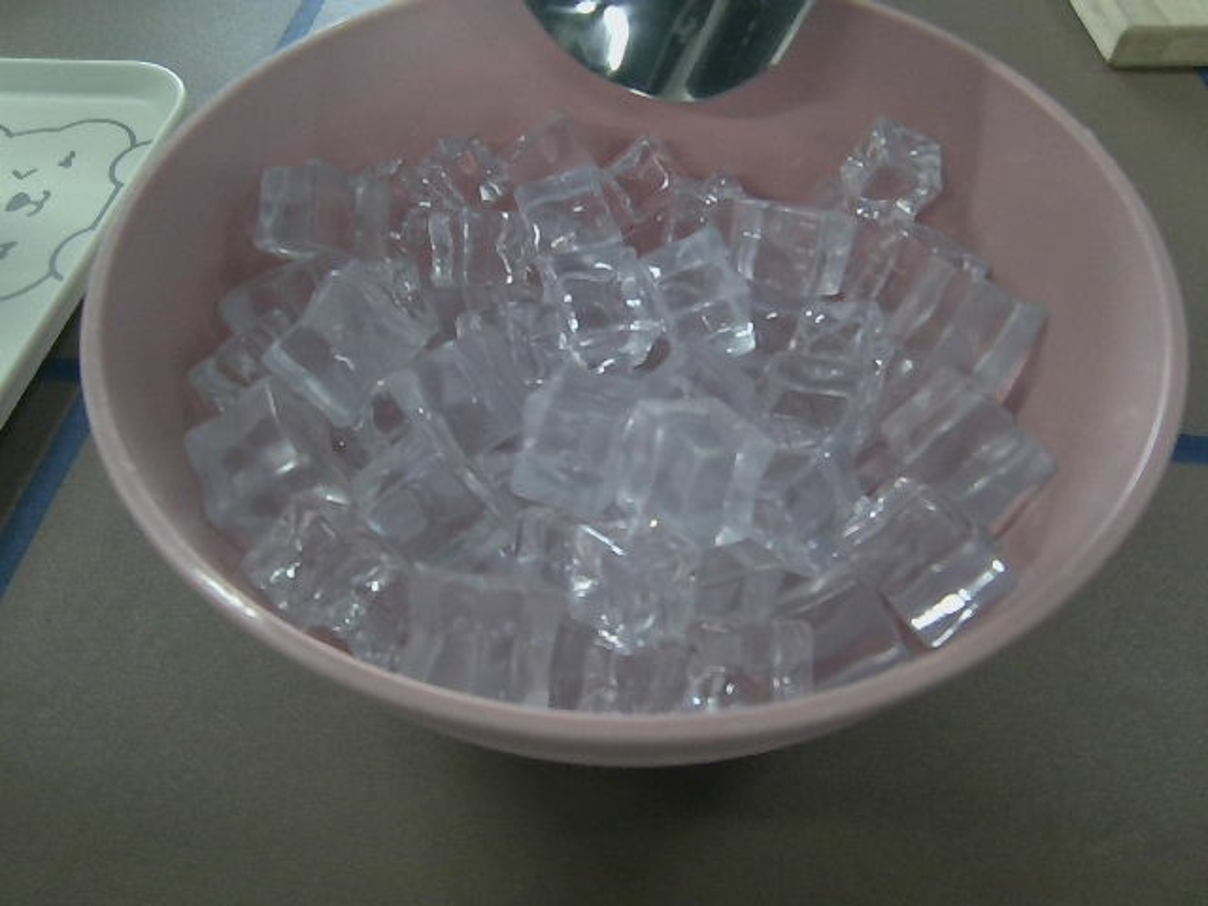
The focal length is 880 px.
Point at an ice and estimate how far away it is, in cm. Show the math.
Pixel: (703, 291)
Edges: (662, 315), (746, 281)
Span in the image = √((746 − 662)² + (315 − 281)²) = 91 px
Real span ≈ 2.2 cm
Depth = focal length × real span ÷ span in the image = 880 × 2.2 ÷ 91 = 21.3 cm
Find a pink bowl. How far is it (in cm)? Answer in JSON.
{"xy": [412, 74], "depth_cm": 23.0}
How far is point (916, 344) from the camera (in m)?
0.206
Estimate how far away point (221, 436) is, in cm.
16.8
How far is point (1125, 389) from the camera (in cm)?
16.3
